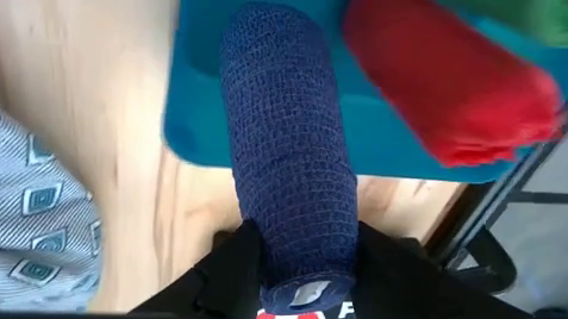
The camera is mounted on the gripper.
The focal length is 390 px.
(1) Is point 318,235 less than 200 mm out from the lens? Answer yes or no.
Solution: yes
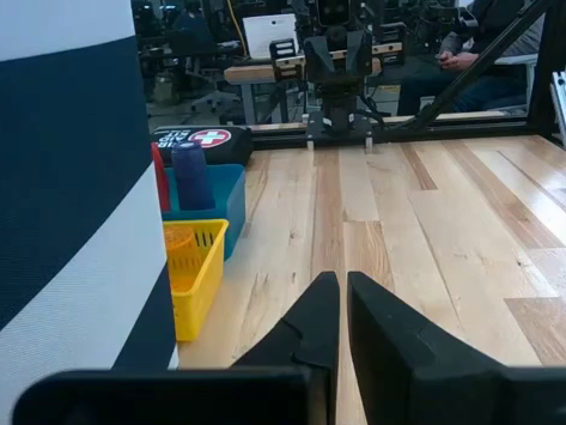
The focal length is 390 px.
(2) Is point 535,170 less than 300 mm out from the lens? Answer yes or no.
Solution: no
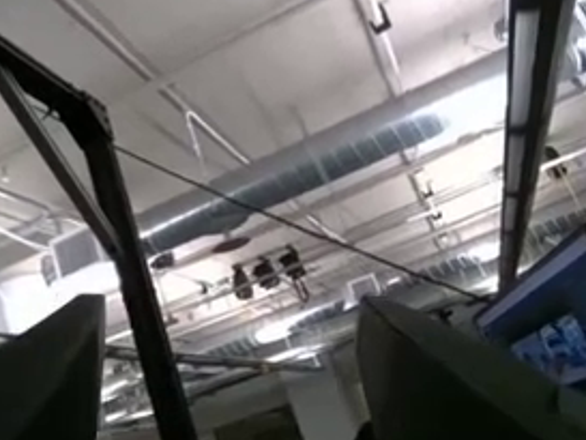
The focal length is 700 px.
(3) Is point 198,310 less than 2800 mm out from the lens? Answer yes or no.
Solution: no
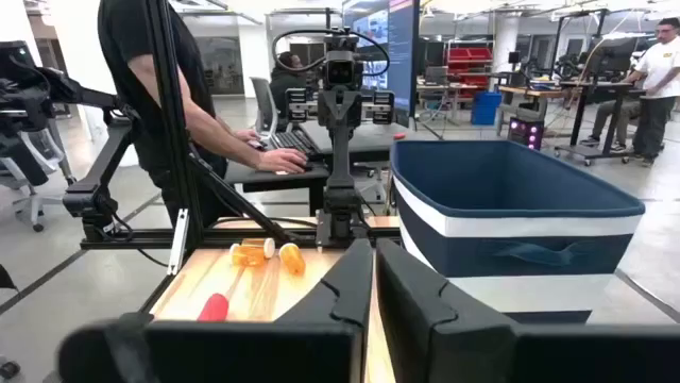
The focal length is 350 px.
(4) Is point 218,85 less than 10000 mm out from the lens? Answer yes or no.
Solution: yes
